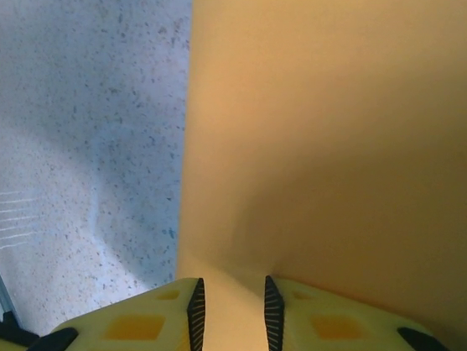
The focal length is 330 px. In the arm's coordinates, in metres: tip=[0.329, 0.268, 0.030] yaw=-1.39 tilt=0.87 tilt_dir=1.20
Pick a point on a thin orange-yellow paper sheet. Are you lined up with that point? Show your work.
Thin orange-yellow paper sheet: pixel (339, 175)
Going straight down, the gripper lands at: (273, 278)
Gap right in the picture ≈ 0.022 m
Gap up in the picture ≈ 0.034 m
Picture right, in the arm's axes = (cos(yaw), sin(yaw)) = (cos(-1.39), sin(-1.39)) = (0.180, -0.984)
Picture up, in the arm's axes = (-sin(yaw), cos(yaw)) = (0.984, 0.180)
Move = gap right × picture right + gap up × picture up = 0.022 × (0.180, -0.984) + 0.034 × (0.984, 0.180) = (0.037, -0.016) m
Target = tip + move = (0.329, 0.268) + (0.037, -0.016) = (0.366, 0.252) m
Length of the move = √(0.037² + (-0.016)²) = 0.040 m
Lined up (within 0.02 m)? 0.040 ≥ 0.02, so no
